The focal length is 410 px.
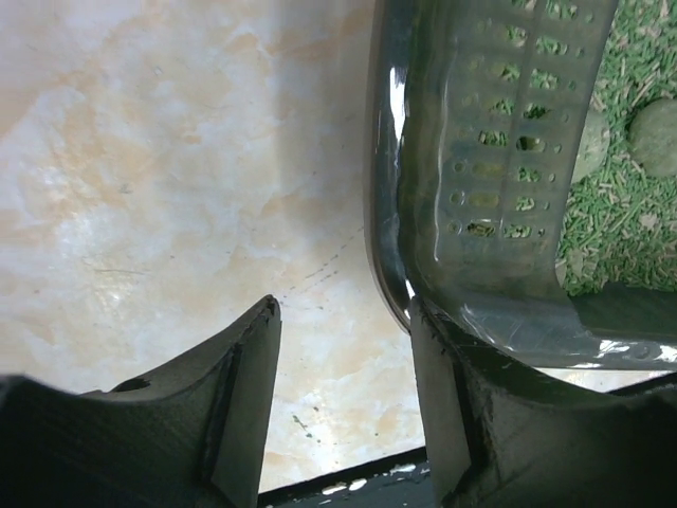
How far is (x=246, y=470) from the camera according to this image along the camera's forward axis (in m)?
0.099

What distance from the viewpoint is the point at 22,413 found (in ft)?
0.114

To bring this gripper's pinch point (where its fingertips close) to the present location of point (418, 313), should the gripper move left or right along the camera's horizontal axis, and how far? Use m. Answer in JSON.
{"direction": "right", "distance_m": 0.023}

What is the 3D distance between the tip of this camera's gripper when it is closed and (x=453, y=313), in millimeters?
37

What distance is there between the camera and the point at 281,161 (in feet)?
0.629

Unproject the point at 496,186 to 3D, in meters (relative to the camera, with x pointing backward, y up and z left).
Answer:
(-0.137, 0.023, -0.051)

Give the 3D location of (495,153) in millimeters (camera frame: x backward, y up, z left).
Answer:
(-133, 33, -49)

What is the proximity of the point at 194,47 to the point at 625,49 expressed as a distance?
0.617 ft

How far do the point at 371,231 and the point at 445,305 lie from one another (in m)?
0.035

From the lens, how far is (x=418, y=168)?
129mm

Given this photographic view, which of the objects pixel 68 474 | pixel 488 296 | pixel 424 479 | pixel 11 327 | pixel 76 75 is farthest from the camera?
pixel 424 479

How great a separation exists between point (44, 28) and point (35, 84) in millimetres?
21

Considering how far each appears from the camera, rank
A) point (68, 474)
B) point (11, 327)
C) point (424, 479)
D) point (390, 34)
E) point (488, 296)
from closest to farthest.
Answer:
point (68, 474) → point (390, 34) → point (488, 296) → point (11, 327) → point (424, 479)

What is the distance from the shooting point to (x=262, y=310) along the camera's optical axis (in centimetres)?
12.9

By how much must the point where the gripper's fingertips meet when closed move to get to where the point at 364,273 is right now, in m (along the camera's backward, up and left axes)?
(-0.070, 0.009, -0.010)

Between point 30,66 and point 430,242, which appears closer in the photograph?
point 430,242

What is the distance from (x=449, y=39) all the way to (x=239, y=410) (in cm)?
11.3

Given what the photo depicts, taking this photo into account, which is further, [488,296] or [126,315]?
[126,315]

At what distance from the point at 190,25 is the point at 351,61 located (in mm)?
68

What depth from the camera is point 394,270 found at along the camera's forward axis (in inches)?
5.57

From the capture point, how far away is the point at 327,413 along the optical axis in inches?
9.68

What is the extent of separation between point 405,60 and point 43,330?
0.201m

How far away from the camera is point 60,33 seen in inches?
6.24

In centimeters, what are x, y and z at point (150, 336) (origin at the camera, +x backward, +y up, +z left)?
(-20.7, -4.1, 9.7)

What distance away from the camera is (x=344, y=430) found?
0.253 metres

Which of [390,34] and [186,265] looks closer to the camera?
[390,34]

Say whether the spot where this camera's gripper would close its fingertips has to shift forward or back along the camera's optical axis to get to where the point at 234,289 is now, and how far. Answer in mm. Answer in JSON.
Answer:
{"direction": "forward", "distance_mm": 59}
